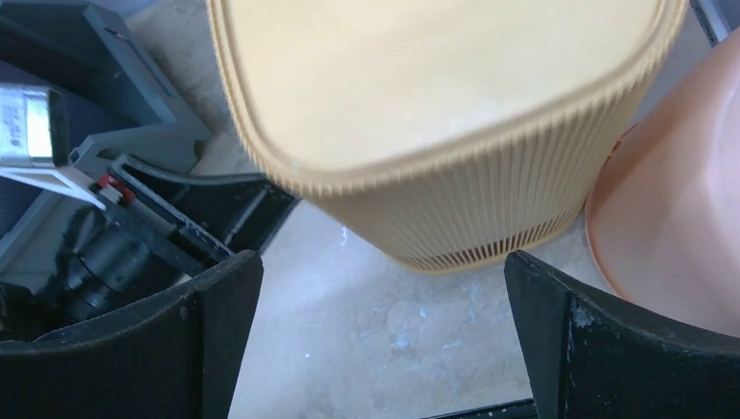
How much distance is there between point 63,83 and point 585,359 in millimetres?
809

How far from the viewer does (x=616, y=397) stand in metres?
0.077

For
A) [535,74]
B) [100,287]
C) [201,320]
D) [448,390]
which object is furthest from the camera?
[448,390]

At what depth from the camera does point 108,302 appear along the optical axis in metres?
0.242

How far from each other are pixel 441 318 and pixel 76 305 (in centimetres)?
34.0

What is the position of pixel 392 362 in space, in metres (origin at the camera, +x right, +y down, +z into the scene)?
(0.027, 0.177, 0.475)

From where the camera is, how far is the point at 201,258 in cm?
25.7

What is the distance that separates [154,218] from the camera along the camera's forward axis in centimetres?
24.5

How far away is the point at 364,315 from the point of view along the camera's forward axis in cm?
49.5

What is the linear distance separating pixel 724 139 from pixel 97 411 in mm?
253

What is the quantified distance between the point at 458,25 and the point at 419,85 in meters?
0.032

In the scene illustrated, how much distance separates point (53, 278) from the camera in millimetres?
245

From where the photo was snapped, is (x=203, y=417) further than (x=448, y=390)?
No

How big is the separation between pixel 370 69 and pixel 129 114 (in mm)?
620

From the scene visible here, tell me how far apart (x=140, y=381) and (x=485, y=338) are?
415mm

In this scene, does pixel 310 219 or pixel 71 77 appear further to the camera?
pixel 71 77

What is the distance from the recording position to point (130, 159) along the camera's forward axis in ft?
0.782

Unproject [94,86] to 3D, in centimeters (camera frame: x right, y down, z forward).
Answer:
(-45.2, -20.2, 69.0)

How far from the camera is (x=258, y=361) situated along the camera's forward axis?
538mm

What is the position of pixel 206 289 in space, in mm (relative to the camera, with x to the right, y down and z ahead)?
(-42, 21, 107)

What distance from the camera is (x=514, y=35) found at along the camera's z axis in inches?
6.83

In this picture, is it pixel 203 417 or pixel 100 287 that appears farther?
pixel 100 287

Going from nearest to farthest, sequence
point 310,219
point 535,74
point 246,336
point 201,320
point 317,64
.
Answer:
point 201,320, point 246,336, point 535,74, point 317,64, point 310,219
